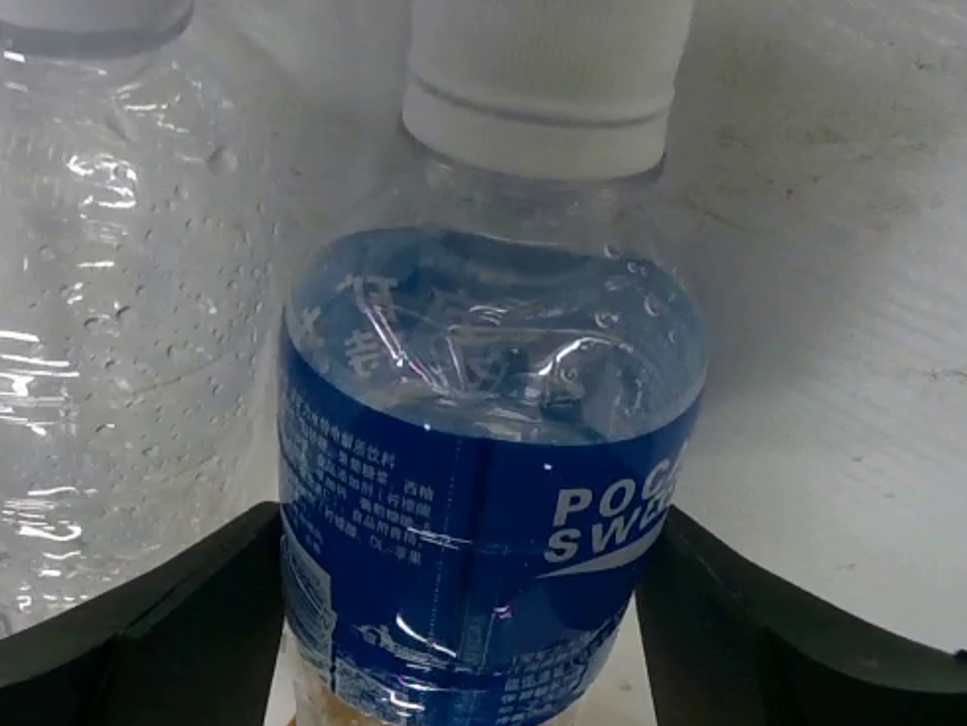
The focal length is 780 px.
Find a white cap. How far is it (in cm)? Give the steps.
Location: (549, 38)
Opposite edges: (414, 39), (677, 65)
Apparent size = sqrt((677 - 414)^2 + (65 - 39)^2) = 264 px
Actual size: about 3.7 cm
Distance from the camera = focal length * actual size / apparent size = 780 * 3.7 / 264 = 10.9 cm
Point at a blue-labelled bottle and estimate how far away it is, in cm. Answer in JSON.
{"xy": [492, 360], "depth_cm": 9.9}
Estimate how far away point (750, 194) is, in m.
0.12
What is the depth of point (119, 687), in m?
0.08
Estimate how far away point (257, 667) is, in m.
0.12
